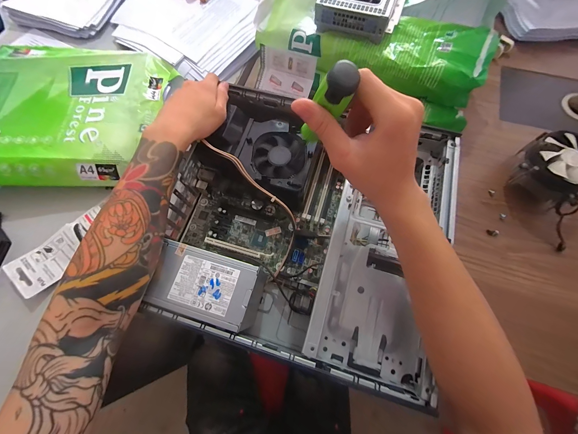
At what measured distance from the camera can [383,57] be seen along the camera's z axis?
389mm

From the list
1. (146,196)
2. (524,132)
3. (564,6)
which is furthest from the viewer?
(564,6)

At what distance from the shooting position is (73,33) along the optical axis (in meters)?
0.56

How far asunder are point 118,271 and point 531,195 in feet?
1.98

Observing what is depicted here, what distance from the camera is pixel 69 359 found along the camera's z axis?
0.21m

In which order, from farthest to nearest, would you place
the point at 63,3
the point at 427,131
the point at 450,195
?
the point at 63,3, the point at 427,131, the point at 450,195

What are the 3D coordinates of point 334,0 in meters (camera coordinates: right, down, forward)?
(0.069, -0.328, 0.369)

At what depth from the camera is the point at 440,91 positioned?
0.39 meters

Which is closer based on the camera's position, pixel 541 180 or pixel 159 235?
pixel 159 235

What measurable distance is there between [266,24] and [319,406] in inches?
27.58

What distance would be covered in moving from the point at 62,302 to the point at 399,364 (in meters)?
0.35

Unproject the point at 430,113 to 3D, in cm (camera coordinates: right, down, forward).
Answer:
(24.1, -17.5, 41.4)

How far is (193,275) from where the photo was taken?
0.28 meters

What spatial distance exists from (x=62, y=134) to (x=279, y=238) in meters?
0.39

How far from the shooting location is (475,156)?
45.3 centimetres

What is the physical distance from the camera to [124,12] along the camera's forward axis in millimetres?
586

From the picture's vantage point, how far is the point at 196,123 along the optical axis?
30.8 cm

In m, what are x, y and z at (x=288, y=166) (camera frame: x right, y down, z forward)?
(-0.001, -0.075, 0.362)

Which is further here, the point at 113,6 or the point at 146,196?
the point at 113,6

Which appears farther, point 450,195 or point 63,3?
point 63,3

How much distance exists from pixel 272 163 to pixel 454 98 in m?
0.32

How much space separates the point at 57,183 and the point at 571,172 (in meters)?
0.80

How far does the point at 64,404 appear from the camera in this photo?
196mm
